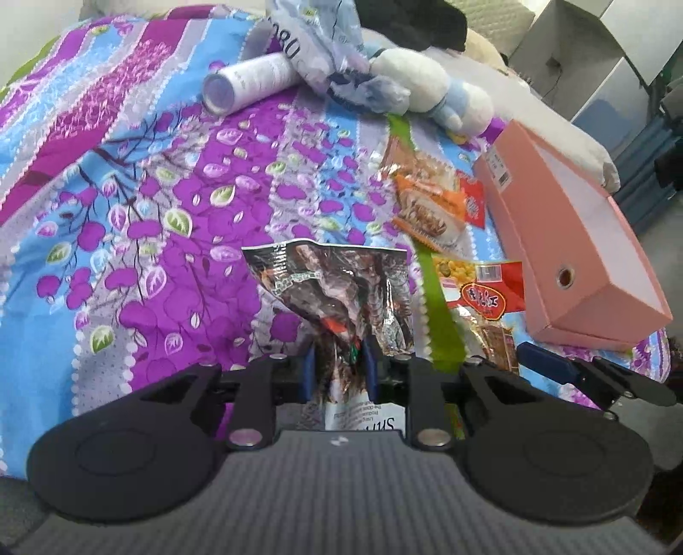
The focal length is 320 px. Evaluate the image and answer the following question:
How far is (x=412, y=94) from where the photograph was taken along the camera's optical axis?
43.1 centimetres

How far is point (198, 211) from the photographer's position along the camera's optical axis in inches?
9.28

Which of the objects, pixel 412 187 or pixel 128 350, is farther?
pixel 412 187

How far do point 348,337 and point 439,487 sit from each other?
96 millimetres

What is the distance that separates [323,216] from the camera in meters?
0.283

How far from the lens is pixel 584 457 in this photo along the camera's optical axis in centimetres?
4.2

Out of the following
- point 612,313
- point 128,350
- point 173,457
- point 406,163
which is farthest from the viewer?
point 406,163

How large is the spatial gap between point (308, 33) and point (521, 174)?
0.340 metres

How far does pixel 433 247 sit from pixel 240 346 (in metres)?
0.204

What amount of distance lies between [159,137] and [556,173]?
0.606m

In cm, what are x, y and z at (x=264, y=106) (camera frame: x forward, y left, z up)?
(36.2, 9.6, 20.5)

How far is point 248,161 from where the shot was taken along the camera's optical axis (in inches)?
11.28

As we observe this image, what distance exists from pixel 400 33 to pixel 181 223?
2.366ft

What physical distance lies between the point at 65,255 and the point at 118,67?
329 millimetres

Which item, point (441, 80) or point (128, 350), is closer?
point (128, 350)

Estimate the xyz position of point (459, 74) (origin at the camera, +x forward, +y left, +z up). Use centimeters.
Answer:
(67.0, -30.4, 49.3)

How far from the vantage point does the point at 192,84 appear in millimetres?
312

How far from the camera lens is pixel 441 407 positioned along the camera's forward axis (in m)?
0.072

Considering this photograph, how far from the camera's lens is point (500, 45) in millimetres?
1509

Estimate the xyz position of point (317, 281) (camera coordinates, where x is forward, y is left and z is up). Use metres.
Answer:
(0.151, 0.011, -0.006)

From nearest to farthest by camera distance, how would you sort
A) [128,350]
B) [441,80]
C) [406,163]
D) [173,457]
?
[173,457], [128,350], [406,163], [441,80]

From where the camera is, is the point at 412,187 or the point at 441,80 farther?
the point at 441,80

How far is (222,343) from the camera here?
7.48 inches
